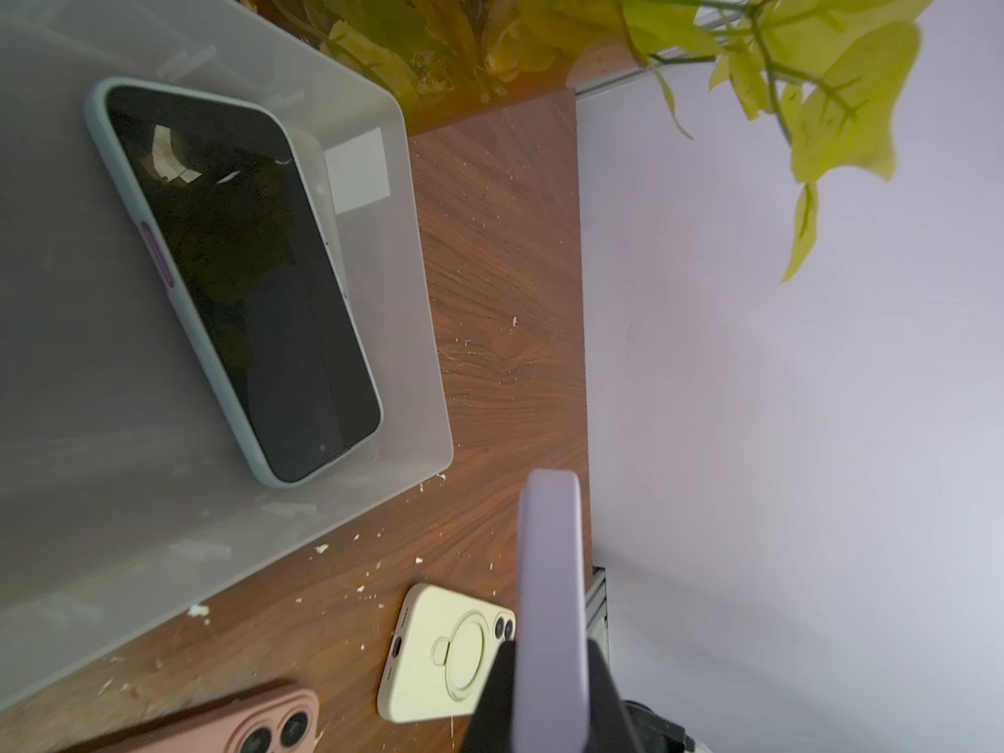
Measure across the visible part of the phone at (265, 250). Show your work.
Real size ≈ 7.6 cm
Opposite edges: (169, 297), (319, 225)
Apparent size = √((319 - 169)² + (297 - 225)²) = 166 px
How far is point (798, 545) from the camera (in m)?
0.57
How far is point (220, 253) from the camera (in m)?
0.17
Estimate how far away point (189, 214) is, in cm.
16.3
